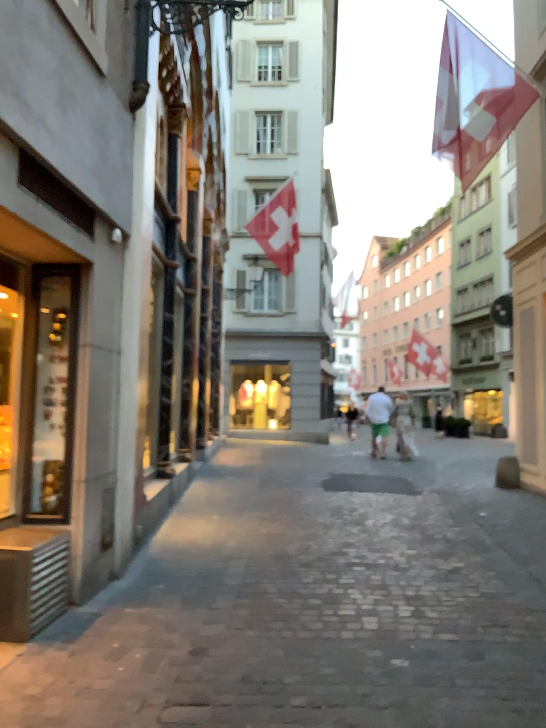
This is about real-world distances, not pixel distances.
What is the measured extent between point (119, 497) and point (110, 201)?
6.99 feet

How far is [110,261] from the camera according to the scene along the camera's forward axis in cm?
432

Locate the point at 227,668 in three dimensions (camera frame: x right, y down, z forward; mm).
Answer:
(-216, 1522, 2994)

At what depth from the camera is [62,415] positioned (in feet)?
13.4

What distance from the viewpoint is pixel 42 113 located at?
3.18 m

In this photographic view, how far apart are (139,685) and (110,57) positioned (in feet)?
12.6

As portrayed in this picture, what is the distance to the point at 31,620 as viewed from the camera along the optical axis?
11.0ft

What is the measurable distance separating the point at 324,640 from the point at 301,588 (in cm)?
88

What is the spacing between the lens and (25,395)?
13.1 ft

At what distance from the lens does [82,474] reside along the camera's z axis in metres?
4.06

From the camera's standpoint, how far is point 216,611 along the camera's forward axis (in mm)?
3766

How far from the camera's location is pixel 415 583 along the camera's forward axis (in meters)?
4.32

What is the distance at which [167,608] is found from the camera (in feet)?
12.5

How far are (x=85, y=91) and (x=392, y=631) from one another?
3676mm

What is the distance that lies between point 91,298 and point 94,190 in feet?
2.38

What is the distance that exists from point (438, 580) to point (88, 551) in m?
2.44

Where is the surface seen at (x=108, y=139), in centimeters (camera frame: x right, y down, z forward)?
(-114, -151, 427)

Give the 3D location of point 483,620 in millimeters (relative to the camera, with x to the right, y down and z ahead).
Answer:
(1255, 1565, 3643)
